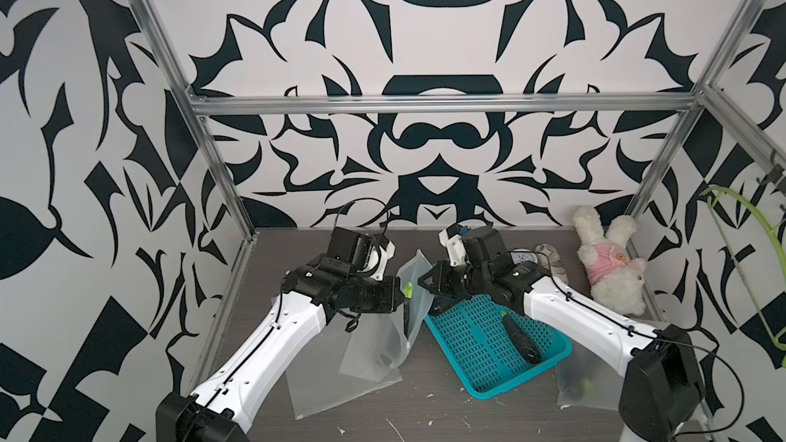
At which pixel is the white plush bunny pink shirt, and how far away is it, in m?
(614, 273), 1.009 m
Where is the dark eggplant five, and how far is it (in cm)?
(527, 347), 93.1 cm
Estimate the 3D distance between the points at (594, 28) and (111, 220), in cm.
102.2
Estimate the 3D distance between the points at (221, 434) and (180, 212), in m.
0.707
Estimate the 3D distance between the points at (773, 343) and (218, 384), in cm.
90.2
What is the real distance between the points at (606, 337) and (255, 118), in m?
0.924
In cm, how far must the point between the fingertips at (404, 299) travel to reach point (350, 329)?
15.7
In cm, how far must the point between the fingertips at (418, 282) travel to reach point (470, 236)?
21.0
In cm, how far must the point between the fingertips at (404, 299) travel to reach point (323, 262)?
22.8
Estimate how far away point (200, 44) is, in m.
0.846
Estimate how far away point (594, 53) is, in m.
0.873
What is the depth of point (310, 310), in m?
0.523
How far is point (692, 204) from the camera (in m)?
0.974
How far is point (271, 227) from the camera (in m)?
1.239
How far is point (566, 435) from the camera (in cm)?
84.9
